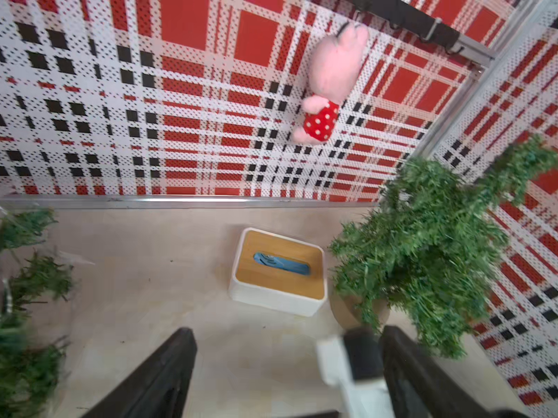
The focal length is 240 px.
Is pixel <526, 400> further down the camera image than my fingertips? yes
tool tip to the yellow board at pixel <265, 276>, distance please 33.8cm
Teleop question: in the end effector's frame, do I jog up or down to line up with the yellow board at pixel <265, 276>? down
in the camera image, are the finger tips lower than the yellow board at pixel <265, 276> yes
